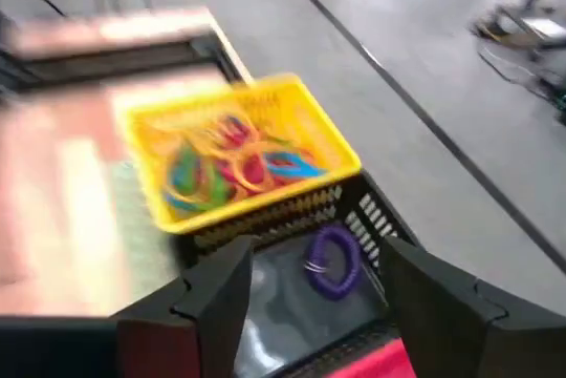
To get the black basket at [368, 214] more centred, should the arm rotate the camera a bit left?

no

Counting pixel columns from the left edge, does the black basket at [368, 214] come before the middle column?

no

